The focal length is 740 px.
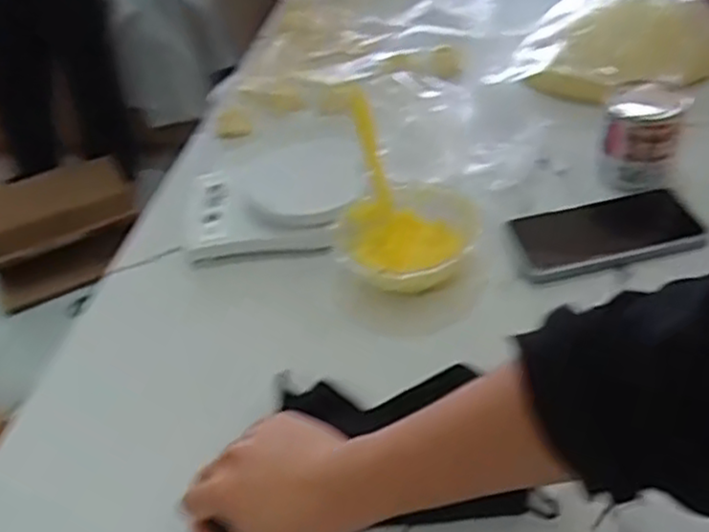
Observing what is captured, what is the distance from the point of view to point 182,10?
1806 mm

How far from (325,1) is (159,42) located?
102.4 cm

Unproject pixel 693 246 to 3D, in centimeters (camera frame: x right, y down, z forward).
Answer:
(28.6, -1.7, 60.4)

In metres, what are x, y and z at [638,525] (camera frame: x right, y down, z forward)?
(0.171, 0.157, 0.434)

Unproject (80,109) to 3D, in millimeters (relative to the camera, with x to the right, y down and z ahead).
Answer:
(-753, -432, 2081)

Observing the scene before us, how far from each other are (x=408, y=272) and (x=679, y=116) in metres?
0.28

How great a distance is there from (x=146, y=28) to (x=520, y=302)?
1.56 meters

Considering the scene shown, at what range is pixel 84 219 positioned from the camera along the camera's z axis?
1883mm

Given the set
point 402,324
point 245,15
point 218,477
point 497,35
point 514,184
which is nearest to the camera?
point 218,477

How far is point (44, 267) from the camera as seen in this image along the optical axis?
180.6 centimetres

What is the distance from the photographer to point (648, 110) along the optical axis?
0.63 metres

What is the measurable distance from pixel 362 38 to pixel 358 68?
6.8cm

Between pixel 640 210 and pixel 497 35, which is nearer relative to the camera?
pixel 640 210

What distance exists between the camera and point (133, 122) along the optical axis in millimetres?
2097

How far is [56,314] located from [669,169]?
5.242 ft

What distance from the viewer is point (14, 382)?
1879mm

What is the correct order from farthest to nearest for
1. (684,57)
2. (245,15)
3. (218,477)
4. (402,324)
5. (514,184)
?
(245,15) → (684,57) → (514,184) → (402,324) → (218,477)

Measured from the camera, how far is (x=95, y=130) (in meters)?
2.12

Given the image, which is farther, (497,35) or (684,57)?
(497,35)

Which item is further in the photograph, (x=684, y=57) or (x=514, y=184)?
(x=684, y=57)

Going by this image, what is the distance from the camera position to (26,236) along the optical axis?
186.0 cm

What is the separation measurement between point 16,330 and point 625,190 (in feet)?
5.33

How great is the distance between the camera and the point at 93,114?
82.16 inches
